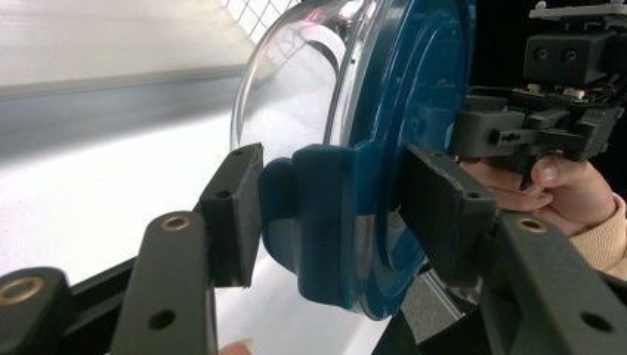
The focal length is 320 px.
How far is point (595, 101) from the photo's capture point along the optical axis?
0.678ft

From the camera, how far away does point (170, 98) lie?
0.286m

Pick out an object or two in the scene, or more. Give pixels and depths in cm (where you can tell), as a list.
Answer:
- teal lid [414,111]
- teal side latch [326,215]: 9.9 cm

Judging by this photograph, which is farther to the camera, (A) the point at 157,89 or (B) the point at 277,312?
(A) the point at 157,89

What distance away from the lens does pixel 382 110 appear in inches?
3.83

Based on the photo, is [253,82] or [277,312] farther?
[277,312]

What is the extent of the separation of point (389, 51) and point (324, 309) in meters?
0.219

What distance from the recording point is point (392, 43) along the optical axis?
97 mm

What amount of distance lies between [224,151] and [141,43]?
0.394 feet

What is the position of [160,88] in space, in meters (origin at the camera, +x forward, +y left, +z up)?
(0.286, 0.137, 0.080)

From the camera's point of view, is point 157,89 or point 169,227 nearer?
point 169,227

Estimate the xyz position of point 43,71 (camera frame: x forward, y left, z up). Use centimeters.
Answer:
(21.7, 18.4, 7.2)

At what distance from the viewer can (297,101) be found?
0.118 m

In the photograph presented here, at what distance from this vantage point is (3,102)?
203 millimetres

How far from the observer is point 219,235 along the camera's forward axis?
0.080m

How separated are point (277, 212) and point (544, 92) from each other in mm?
217

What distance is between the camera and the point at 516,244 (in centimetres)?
6.7

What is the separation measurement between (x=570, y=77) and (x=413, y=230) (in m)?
0.187
